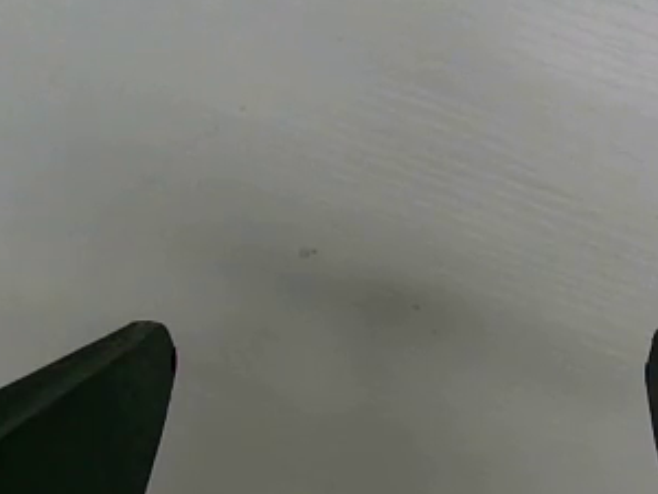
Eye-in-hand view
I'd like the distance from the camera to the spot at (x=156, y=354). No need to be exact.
15 centimeters.
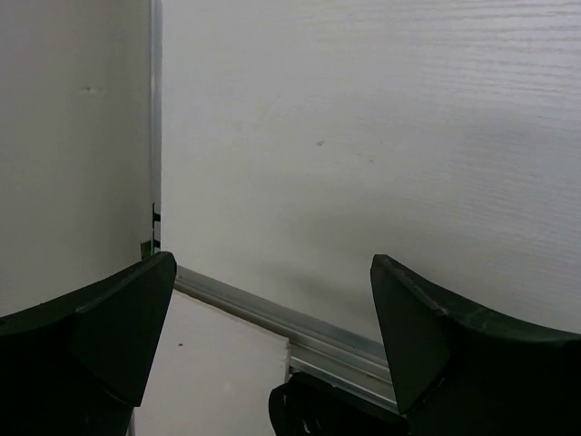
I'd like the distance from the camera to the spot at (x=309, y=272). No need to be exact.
28 centimeters.
